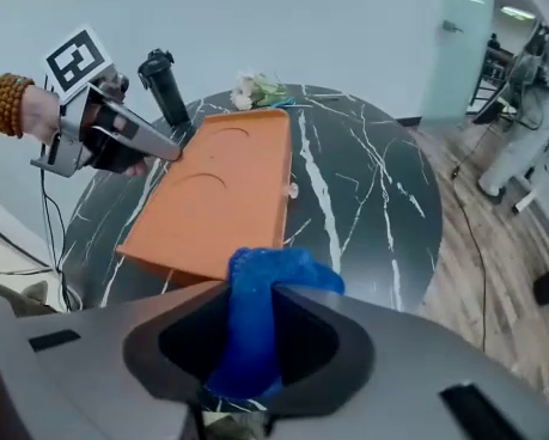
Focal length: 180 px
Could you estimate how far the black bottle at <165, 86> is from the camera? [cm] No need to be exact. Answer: Its depth is about 35 cm.
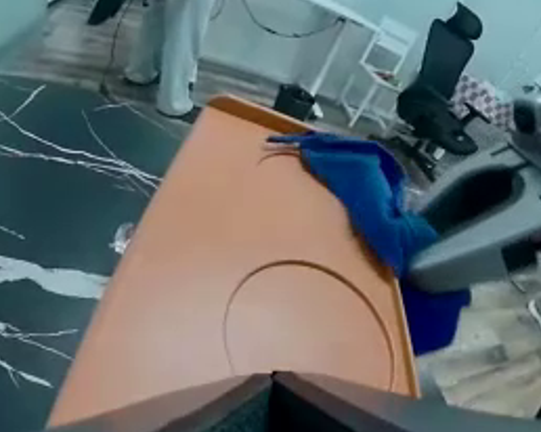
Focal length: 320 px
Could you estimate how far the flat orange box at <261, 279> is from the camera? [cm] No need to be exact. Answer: Its depth is about 14 cm.
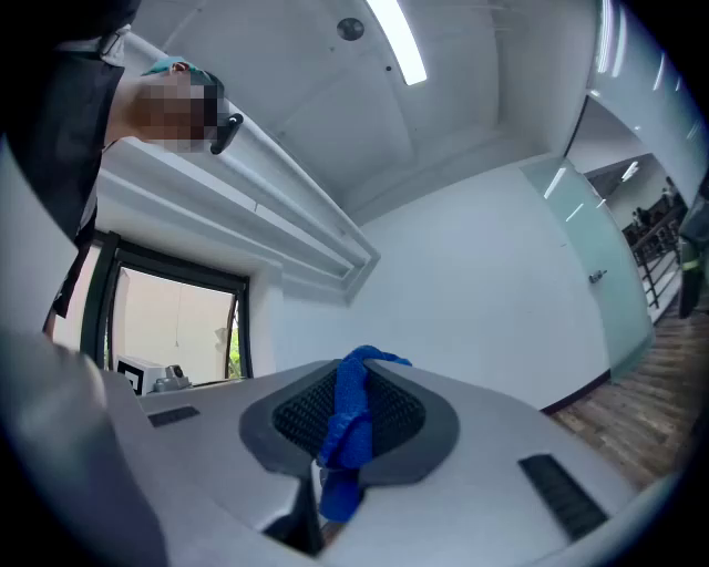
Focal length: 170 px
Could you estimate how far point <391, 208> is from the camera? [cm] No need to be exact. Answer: Its depth is about 199 cm.
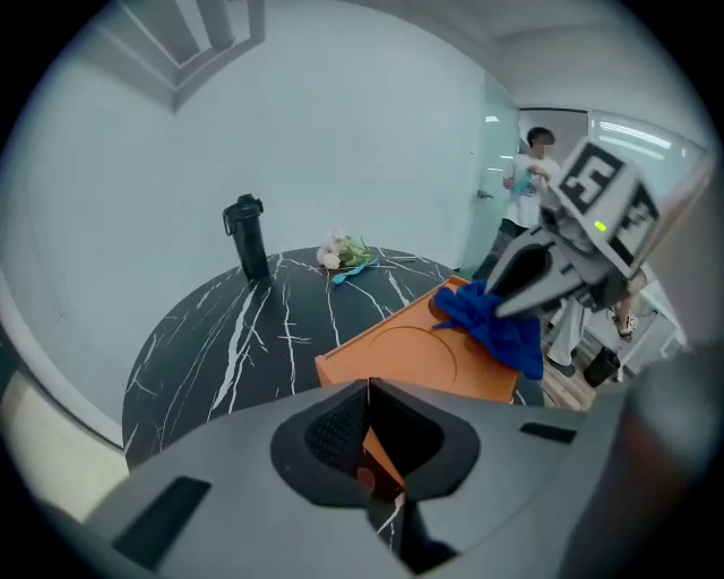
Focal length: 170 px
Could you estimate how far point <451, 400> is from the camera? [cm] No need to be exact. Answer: Its depth is about 7 cm.
